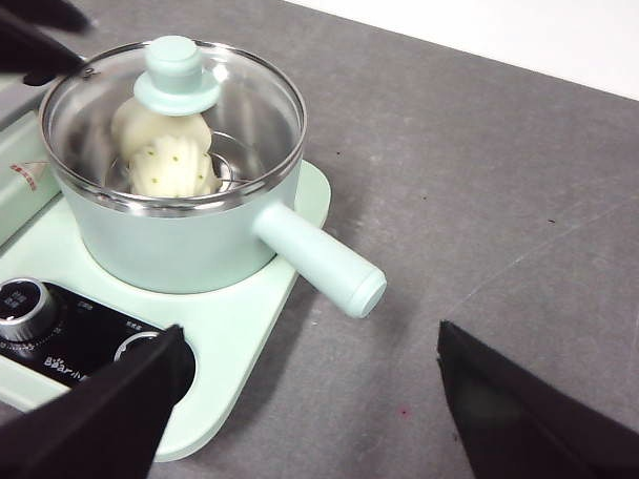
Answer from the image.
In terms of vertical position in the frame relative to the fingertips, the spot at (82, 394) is further down.
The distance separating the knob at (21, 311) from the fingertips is 22 centimeters.
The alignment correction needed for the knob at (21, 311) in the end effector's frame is 16 centimeters left and 7 centimeters down.
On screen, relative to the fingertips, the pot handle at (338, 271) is higher.
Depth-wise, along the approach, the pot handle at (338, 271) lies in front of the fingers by 13 centimeters.
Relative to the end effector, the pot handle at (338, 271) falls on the right.
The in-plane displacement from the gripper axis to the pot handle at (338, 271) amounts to 1 centimeter right and 4 centimeters down.
